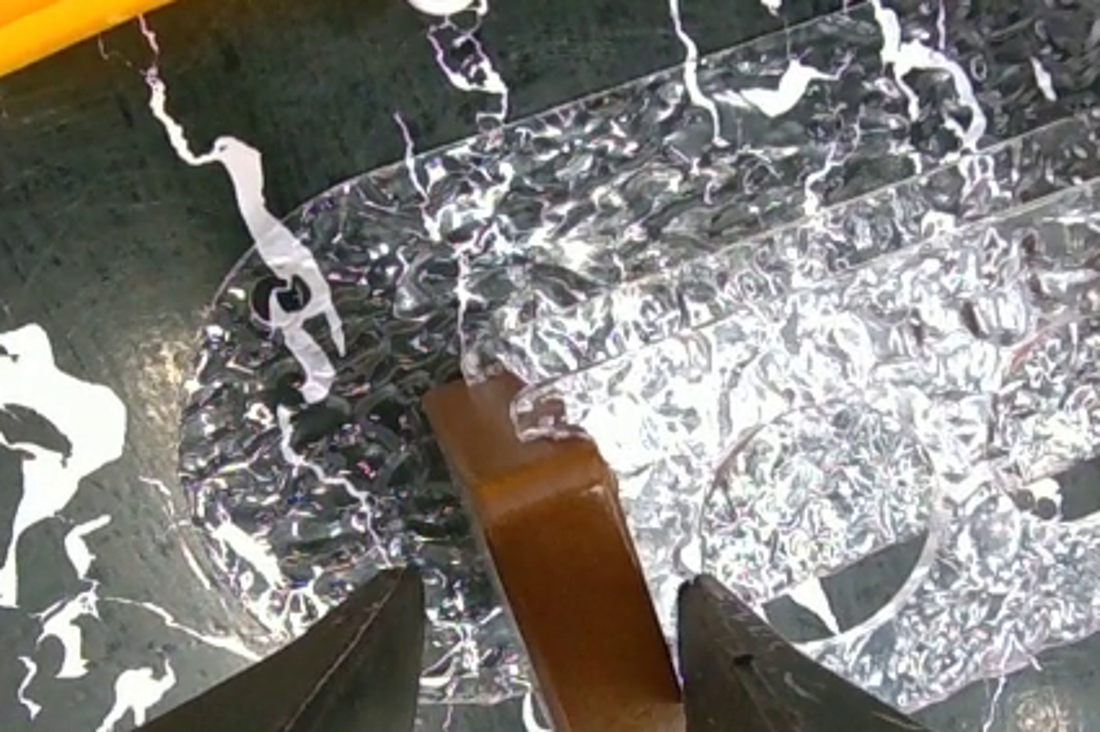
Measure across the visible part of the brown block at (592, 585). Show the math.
Physical size ≈ 1.9 cm
Edge pixels: (514, 617), (639, 567)
Size in the image = √((639 - 514)² + (617 - 567)²) = 135 px
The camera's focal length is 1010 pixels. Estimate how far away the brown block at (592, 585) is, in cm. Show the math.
Distance from the camera = focal length × physical size / size in the image = 1010 × 1.9 / 135 = 14.2 cm
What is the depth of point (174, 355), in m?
0.196
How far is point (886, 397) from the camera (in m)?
0.157
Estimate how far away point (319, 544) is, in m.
0.212
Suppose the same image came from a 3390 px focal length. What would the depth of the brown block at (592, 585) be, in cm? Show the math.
Distance from the camera = focal length × physical size / size in the image = 3390 × 1.9 / 135 = 47.7 cm
